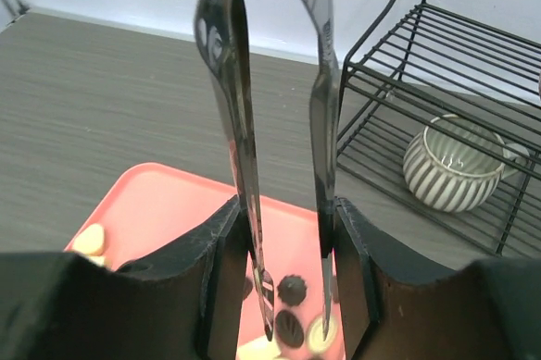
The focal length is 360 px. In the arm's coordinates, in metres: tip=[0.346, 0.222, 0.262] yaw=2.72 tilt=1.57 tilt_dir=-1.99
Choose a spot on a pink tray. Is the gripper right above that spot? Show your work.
Pink tray: pixel (157, 201)
Where the gripper would land: (294, 345)
Offset right in the picture ≈ -0.163 m
Offset up in the picture ≈ 0.155 m
Picture right, in the arm's axes = (cos(yaw), sin(yaw)) = (cos(2.72), sin(2.72)) = (-0.912, 0.409)
Picture up, in the arm's axes = (-sin(yaw), cos(yaw)) = (-0.409, -0.912)
Move = offset right * picture right + offset up * picture up = -0.163 * (-0.912, 0.409) + 0.155 * (-0.409, -0.912) = (0.085, -0.208) m
New position = tip + move = (0.346, 0.222) + (0.085, -0.208) = (0.431, 0.014) m
Length of the move = sqrt(0.085^2 + (-0.208)^2) = 0.225 m
Lined up (within 0.02 m)? 0.225 >= 0.02, so no
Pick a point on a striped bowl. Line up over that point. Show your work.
Striped bowl: pixel (449, 175)
Where the gripper would land: (294, 345)
Offset right in the picture ≈ 0.152 m
Offset up in the picture ≈ 0.137 m
Picture right, in the arm's axes = (cos(yaw), sin(yaw)) = (cos(2.72), sin(2.72)) = (-0.912, 0.409)
Picture up, in the arm's axes = (-sin(yaw), cos(yaw)) = (-0.409, -0.912)
Move = offset right * picture right + offset up * picture up = 0.152 * (-0.912, 0.409) + 0.137 * (-0.409, -0.912) = (-0.195, -0.063) m
New position = tip + move = (0.346, 0.222) + (-0.195, -0.063) = (0.151, 0.159) m
Length of the move = sqrt((-0.195)^2 + (-0.063)^2) = 0.205 m
Lined up before moving (within 0.02 m)? 0.205 >= 0.02, so no
